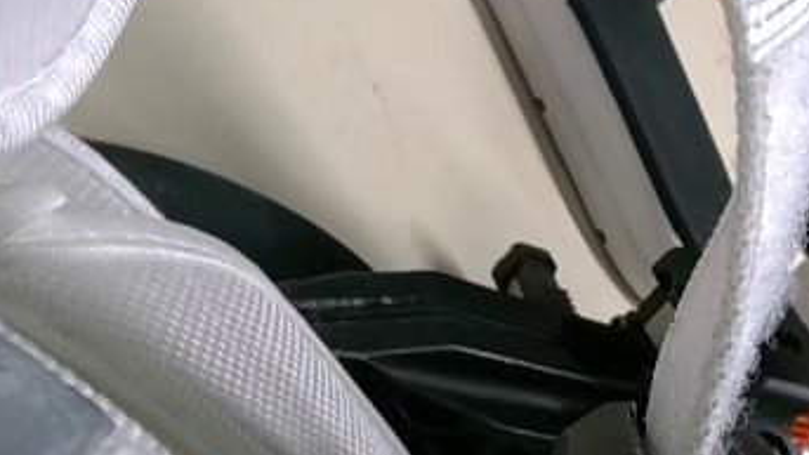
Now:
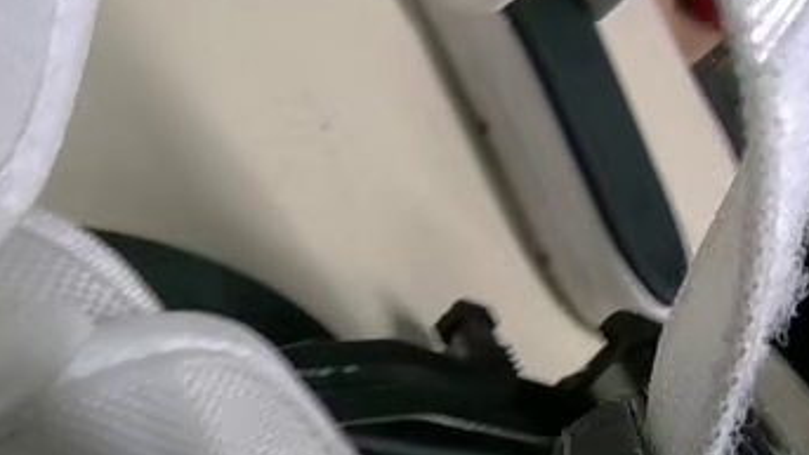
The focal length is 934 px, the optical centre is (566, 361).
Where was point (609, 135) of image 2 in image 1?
[669, 114]
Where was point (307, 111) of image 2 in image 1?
[361, 75]
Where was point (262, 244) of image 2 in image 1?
[312, 196]
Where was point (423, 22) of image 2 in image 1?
[481, 0]
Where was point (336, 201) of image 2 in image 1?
[388, 163]
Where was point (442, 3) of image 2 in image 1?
out of view
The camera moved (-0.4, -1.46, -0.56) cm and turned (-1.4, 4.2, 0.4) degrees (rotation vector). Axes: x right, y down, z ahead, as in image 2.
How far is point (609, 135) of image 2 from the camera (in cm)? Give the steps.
Same point in image 1: (669, 114)
Lens distortion: small
Without the rotation = (669, 114) rotated by (1.4, -4.2, -0.4) degrees = (599, 90)
Shift in y = 90 - 135 = -45 px
Pixels from centre = 90 - 361 = -271 px
Depth = (focal length * move down - pixels from centre * move ahead) / shift = (934 * (-1.46) - (-271) * (-0.56)) / (-45) = (-1363.64 - 151.76) / (-45) = -1515.4 / (-45) = 33.7 cm
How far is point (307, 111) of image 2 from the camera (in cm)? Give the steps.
Same point in image 1: (361, 75)
Lens distortion: small
Without the rotation = (361, 75) rotated by (1.4, -4.2, -0.4) degrees = (284, 46)
Shift in y = 46 - 111 = -65 px
Pixels from centre = 46 - 361 = -315 px
Depth = (focal length * move down - pixels from centre * move ahead) / shift = (934 * (-1.46) - (-315) * (-0.56)) / (-65) = (-1363.64 - 176.4) / (-65) = -1540.04 / (-65) = 23.7 cm
